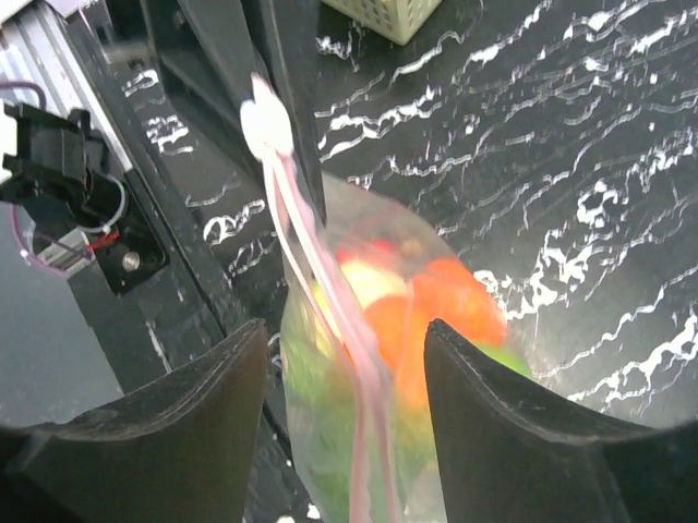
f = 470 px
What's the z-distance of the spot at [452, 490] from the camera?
10.8 centimetres.
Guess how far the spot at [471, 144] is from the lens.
45.9 centimetres.
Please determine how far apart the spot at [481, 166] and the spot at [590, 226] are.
11.2 centimetres.
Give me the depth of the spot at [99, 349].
49.0 centimetres.
